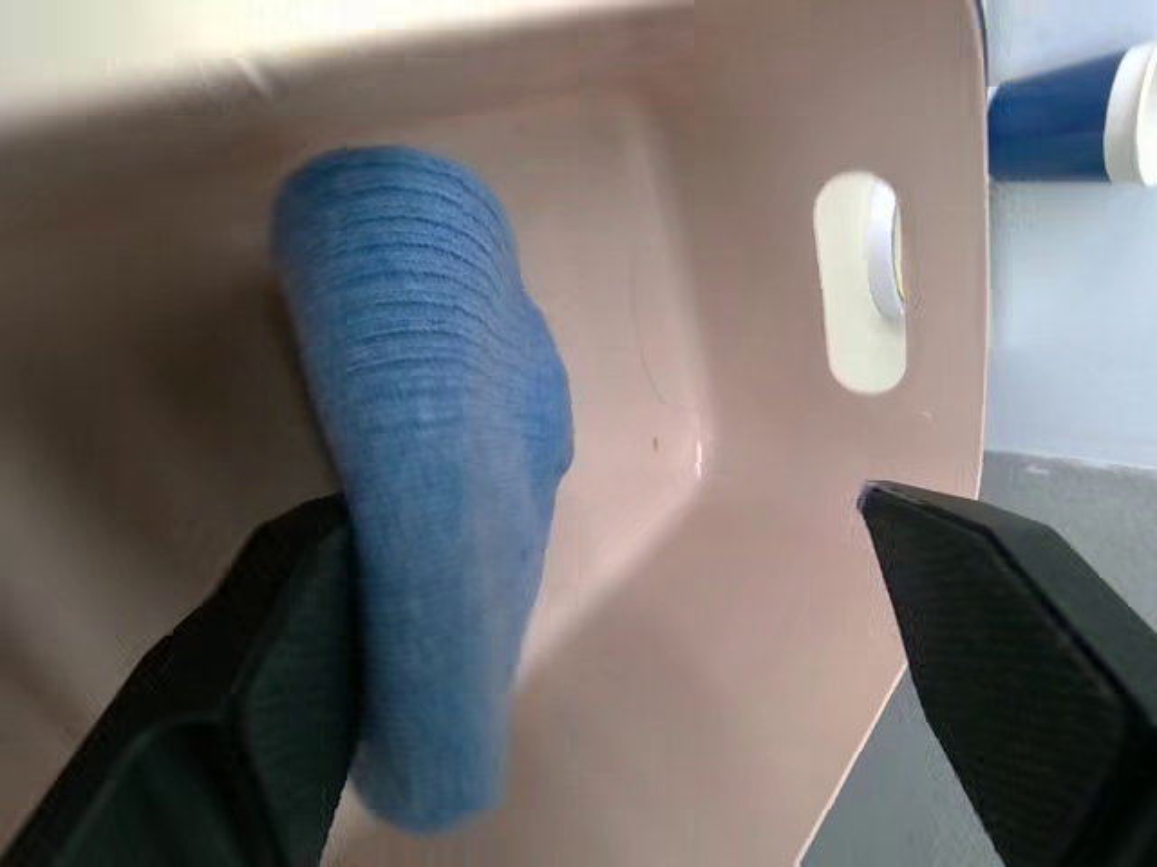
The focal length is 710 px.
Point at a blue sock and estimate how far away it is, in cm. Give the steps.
Pixel: (432, 452)
Edge pixels: (395, 147), (493, 800)
Size in pixels = √((493 − 395)² + (800 − 147)²) = 660 px
Real size ≈ 7.9 cm
Distance = focal length × real size ÷ size in pixels = 710 × 7.9 ÷ 660 = 8.5 cm
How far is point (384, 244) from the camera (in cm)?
8.1
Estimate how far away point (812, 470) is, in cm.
24.6
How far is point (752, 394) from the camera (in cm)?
25.2
